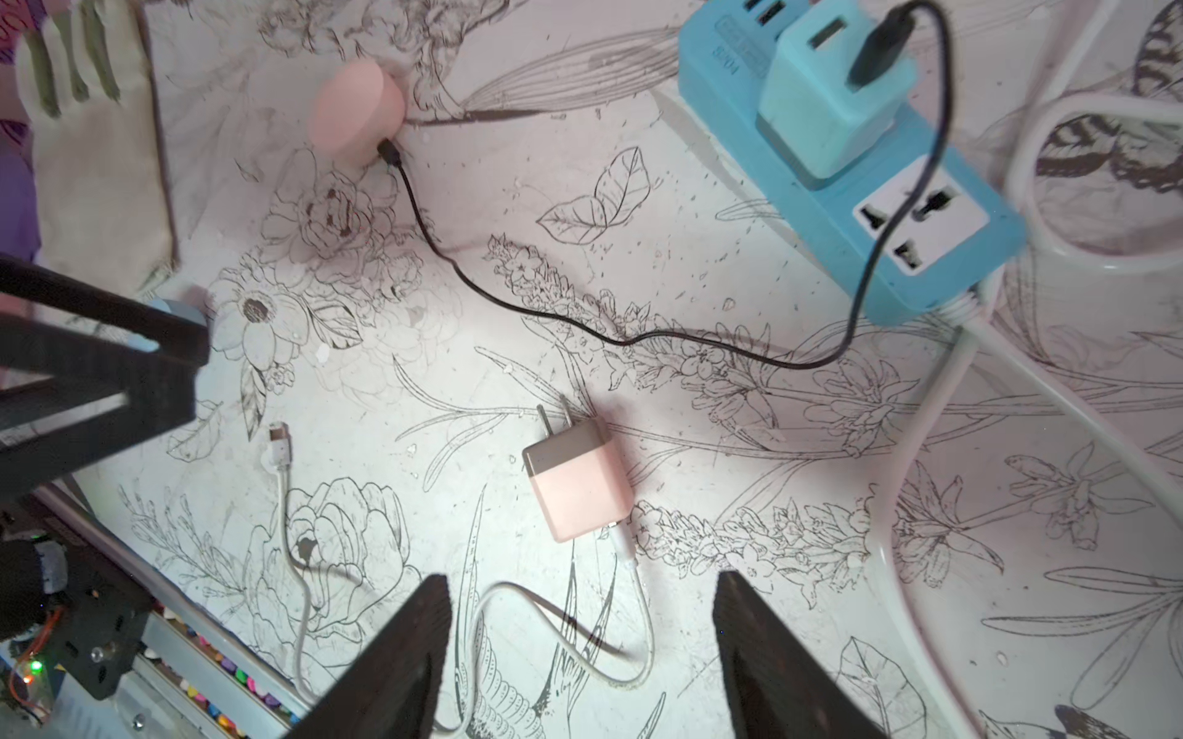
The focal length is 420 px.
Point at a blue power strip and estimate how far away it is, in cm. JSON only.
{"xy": [729, 34], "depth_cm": 18.5}
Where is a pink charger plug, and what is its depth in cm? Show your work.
Pixel: (573, 463)
Edge pixels: (531, 481), (616, 449)
Size in the image = sqrt((616 - 531)**2 + (481 - 449)**2) = 91 px
Real size ~ 4.2 cm
Distance from the camera = focal length * real size / size in the image = 420 * 4.2 / 91 = 19.4 cm
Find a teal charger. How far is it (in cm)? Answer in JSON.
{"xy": [819, 121], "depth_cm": 13.9}
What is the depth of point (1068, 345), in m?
0.170
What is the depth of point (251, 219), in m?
0.293
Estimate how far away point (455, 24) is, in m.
0.260
